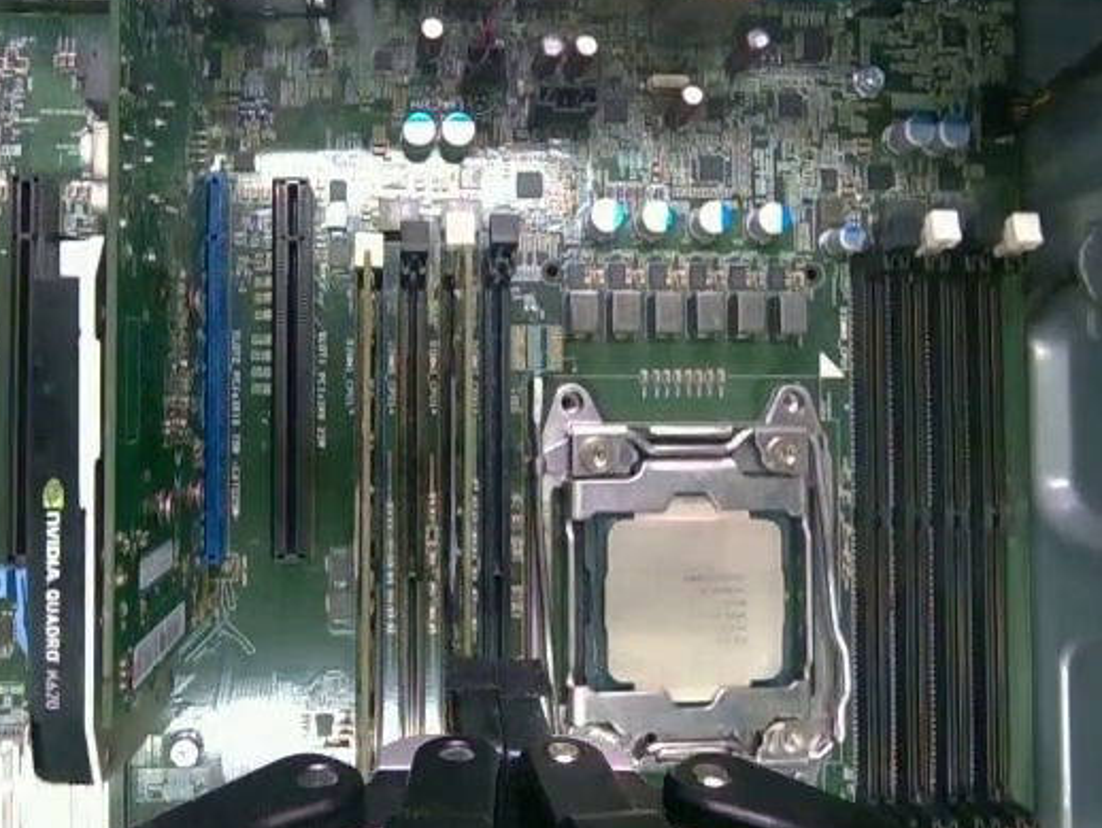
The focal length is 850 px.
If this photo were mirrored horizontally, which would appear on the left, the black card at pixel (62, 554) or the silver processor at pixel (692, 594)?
The silver processor.
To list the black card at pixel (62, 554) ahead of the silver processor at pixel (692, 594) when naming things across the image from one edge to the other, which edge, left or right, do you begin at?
Left.
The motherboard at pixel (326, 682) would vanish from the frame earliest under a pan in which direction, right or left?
Right.
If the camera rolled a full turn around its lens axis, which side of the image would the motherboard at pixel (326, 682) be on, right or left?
Left.
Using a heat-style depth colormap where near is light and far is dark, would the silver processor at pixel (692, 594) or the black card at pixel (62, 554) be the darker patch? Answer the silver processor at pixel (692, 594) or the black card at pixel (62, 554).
The silver processor.
